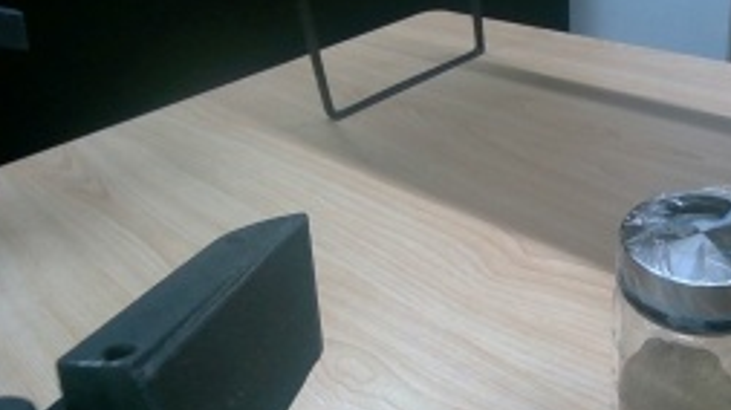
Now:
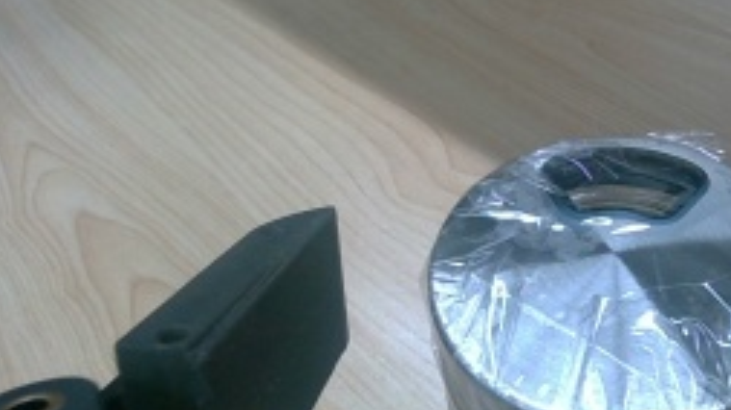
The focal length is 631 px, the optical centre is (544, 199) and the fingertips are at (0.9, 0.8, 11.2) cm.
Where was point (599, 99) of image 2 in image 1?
[618, 204]
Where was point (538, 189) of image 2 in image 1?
[660, 213]
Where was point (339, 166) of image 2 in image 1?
[443, 259]
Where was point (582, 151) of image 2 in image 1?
[676, 196]
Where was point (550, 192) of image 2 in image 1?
[666, 214]
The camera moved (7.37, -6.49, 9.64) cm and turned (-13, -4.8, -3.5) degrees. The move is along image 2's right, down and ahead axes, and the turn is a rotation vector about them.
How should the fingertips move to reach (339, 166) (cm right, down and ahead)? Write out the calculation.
Match in image 1: (443, 259)
Lens distortion: small
Without the rotation = (443, 259) rotated by (13, 4.8, 3.5) degrees = (497, 111)
Parallax in x = 497 - 339 = 158 px
Pixels from centre = 497 - 544 = -47 px
Depth = (focal length * move right - pixels from centre * move ahead) / parallax = (631 * 7.37 - (-47) * 9.64) / 158 = (4650.47 - (-453.08)) / 158 = 5103.55 / 158 = 32.3 cm
Right of the camera = (x - centre x) * depth / focal length = (339 - 544) * 32.3 / 631 = -10.5 cm
Down from the camera = (y - centre y) * depth / focal length = (166 - 199) * 32.3 / 631 = -1.7 cm
Offset = (right, down, depth) - fingertips = (-10.5, -1.7, 32.3) - (0.9, 0.8, 11.2) = (-11.4, -2.5, 21.1) cm
Between the fingers? no
